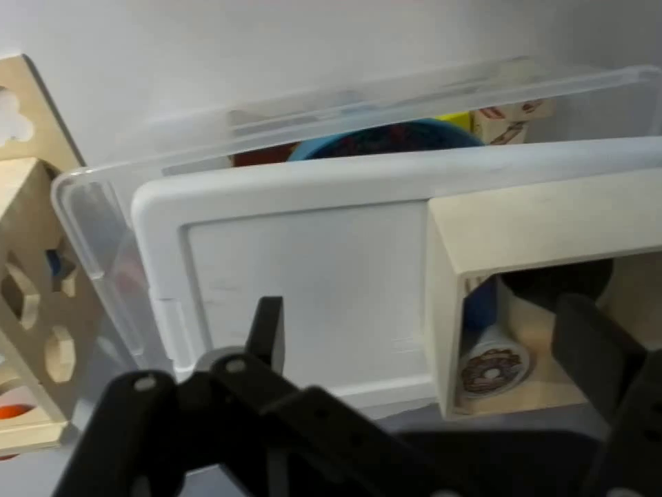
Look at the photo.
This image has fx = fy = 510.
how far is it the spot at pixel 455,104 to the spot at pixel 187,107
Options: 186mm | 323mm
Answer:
186mm
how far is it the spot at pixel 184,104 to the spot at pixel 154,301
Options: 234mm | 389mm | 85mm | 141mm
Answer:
141mm
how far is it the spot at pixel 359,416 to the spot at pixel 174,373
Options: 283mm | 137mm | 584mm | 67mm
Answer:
283mm
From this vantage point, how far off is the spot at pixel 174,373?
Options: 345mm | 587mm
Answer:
345mm
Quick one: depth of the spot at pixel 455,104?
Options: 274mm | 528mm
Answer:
274mm
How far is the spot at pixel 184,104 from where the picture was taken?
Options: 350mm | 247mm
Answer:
350mm
